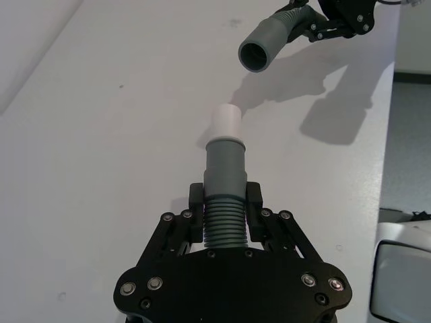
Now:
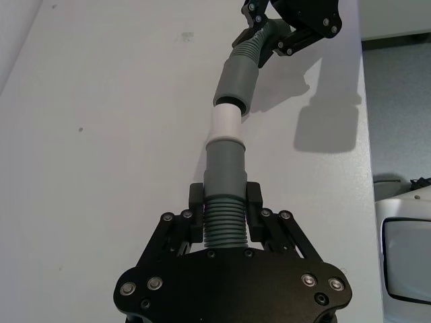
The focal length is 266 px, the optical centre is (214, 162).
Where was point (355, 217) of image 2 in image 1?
[359, 208]
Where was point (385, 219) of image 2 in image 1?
[381, 241]
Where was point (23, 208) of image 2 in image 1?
[61, 144]
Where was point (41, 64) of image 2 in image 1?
[96, 26]
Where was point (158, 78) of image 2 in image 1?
[201, 58]
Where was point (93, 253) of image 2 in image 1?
[117, 194]
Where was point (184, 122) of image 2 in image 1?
[217, 100]
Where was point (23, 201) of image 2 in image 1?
[62, 139]
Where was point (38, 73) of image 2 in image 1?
[93, 33]
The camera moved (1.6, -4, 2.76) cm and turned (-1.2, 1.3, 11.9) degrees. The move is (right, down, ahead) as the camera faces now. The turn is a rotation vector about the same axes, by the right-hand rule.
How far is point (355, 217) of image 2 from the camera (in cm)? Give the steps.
In image 1: (359, 208)
Lens distortion: small
Corrected for the turn = (359, 208) rotated by (1.2, -1.3, -11.9) degrees = (357, 172)
Parallax in y = 172 - 217 = -45 px
Pixels from centre = 172 - 162 = 10 px
Depth = (focal length * move down - pixels from centre * move ahead) / parallax = (266 * (-4) - 10 * 2.76) / (-45) = (-1064 - 27.6) / (-45) = -1091.6 / (-45) = 24.3 cm
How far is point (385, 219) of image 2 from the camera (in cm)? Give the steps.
In image 1: (381, 241)
Lens distortion: small
Corrected for the turn = (381, 241) rotated by (1.2, -1.3, -11.9) degrees = (384, 199)
Parallax in y = 199 - 219 = -20 px
Pixels from centre = 199 - 162 = 37 px
Depth = (focal length * move down - pixels from centre * move ahead) / parallax = (266 * (-4) - 37 * 2.76) / (-20) = (-1064 - 102.12) / (-20) = -1166.12 / (-20) = 58.3 cm
